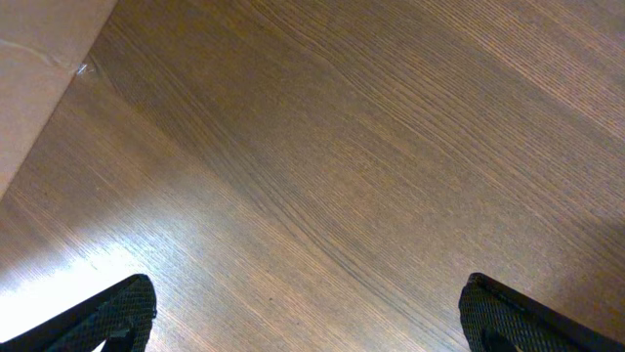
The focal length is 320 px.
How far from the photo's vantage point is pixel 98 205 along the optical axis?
0.406 metres

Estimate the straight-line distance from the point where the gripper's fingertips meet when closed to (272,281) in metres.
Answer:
0.289

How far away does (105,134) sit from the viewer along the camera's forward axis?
0.400 m

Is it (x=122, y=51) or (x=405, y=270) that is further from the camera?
(x=122, y=51)

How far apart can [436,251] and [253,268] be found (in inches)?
8.06

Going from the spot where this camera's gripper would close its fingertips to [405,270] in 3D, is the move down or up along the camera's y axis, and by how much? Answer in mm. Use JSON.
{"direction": "down", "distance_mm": 66}

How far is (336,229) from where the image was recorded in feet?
1.153

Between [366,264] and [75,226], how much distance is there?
0.379 meters

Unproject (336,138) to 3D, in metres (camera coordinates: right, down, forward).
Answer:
(0.024, -0.042, 0.348)

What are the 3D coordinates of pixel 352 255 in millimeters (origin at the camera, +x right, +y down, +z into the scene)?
(42, 86, 349)

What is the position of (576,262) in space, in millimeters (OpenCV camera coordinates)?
(259, 84, 309)

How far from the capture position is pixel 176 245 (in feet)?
1.272

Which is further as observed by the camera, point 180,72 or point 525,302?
point 180,72

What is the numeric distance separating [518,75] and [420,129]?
0.352 ft

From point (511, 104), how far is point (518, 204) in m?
0.101

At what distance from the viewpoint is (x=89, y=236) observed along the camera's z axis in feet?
1.345

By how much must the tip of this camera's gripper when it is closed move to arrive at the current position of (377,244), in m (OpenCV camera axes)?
(0.070, 0.040, 0.248)

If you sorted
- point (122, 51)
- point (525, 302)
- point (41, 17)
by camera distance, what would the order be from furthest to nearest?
point (122, 51) > point (41, 17) > point (525, 302)

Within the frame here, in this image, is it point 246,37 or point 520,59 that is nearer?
point 520,59

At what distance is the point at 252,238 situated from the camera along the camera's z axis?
369 mm

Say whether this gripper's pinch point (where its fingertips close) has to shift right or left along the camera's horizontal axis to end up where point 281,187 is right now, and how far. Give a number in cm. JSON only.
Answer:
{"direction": "left", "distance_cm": 3.6}

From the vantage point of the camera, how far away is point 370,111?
34.1 cm

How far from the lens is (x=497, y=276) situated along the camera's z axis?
0.323 m

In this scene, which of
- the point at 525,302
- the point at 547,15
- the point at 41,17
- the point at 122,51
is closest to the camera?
the point at 525,302

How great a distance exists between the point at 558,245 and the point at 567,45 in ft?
0.645

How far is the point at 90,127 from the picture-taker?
0.404 m

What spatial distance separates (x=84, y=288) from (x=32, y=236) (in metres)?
0.105
